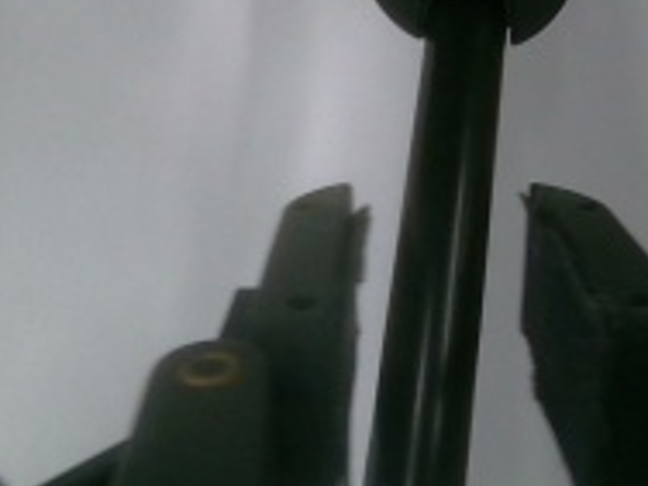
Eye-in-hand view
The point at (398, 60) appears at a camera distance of 0.185m.
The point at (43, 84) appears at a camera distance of 0.184m.
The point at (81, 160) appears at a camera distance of 0.180m.
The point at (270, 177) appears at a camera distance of 0.179m.
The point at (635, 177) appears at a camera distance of 0.177m.
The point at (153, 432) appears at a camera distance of 0.063m.
